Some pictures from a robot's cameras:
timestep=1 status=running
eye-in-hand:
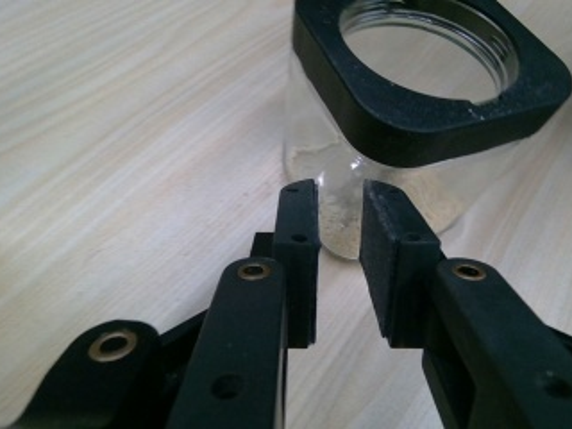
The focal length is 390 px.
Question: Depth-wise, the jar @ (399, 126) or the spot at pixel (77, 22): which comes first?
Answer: It's the jar @ (399, 126).

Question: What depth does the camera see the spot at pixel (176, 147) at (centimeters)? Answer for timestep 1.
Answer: I'd say 19.3 cm.

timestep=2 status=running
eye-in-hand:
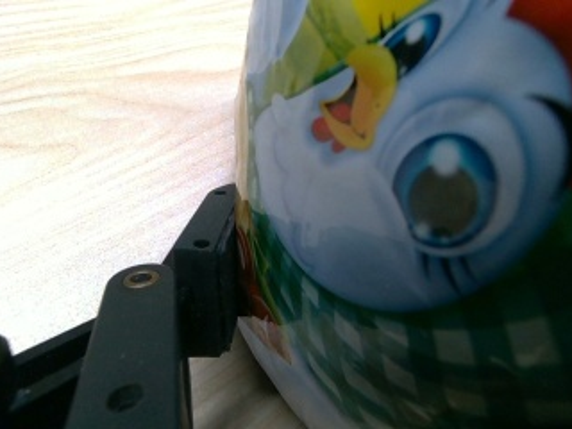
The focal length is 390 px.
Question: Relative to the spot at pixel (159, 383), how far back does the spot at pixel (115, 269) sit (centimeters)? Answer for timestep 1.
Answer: 9.6 cm, approximately.

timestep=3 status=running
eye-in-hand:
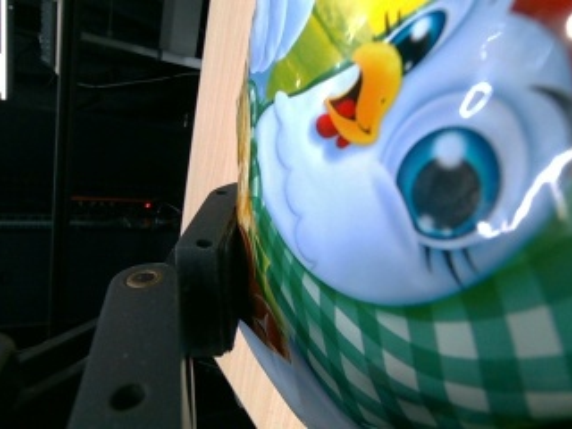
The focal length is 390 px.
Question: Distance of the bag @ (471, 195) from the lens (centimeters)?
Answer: Roughly 5.0 cm.

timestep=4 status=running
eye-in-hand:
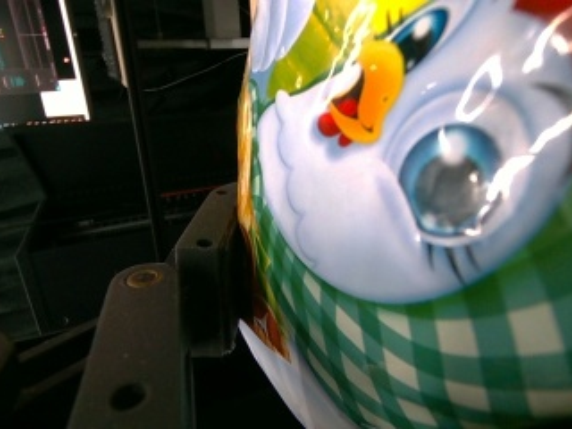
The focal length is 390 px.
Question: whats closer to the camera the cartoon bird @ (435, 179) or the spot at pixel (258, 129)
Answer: The cartoon bird @ (435, 179) is the nearer one.

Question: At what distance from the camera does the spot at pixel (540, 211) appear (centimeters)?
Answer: Estimated at 4.6 cm.

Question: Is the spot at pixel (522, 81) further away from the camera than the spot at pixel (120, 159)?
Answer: No

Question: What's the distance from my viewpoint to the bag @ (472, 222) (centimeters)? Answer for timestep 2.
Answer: The bag @ (472, 222) sits about 4.9 cm away.

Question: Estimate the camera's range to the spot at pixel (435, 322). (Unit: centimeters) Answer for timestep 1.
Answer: Looks like 7.6 cm.

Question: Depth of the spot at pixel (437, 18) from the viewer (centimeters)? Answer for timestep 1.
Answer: Roughly 13.8 cm from the viewpoint.

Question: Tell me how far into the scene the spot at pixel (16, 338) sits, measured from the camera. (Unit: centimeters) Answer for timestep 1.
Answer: The camera is 14.1 cm from the spot at pixel (16, 338).

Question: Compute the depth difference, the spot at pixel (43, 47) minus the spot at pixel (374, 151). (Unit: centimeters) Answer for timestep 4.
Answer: Approximately 133.7 cm.

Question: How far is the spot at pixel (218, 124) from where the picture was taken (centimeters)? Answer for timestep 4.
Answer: It's 176.3 cm away.

